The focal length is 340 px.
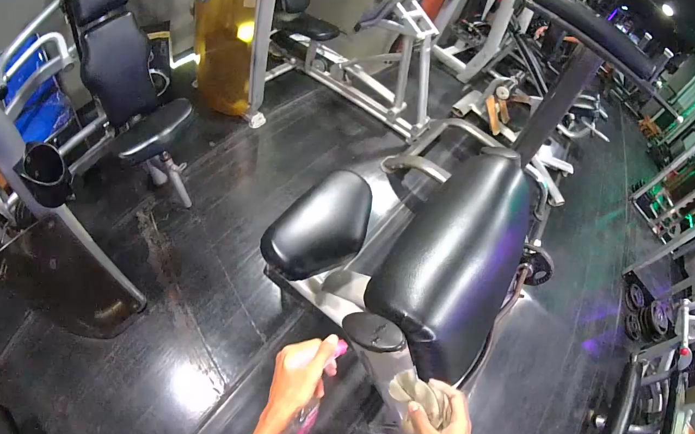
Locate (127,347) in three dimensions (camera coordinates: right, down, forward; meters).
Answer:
(-1.013, 0.550, 1.183)

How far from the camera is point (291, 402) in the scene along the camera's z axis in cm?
37.0

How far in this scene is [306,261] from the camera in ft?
3.112

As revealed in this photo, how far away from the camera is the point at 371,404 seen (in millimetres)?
1199

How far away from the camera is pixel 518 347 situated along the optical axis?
1659mm

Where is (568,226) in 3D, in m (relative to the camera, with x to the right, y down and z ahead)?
(1.771, 0.043, 2.269)

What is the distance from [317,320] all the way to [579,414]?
5.635ft

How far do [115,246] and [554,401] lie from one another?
2541 millimetres

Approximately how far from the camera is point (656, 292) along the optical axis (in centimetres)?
183.7

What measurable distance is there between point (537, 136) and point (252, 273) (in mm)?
1500

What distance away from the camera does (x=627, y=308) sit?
1850 mm

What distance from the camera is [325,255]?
38.49 inches

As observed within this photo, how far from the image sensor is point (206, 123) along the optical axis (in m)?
2.009

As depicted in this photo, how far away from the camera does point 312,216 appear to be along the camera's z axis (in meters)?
1.013

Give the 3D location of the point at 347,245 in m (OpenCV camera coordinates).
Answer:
(0.001, 0.086, 1.020)

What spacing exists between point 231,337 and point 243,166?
0.964 m

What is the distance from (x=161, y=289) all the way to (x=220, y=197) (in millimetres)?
585
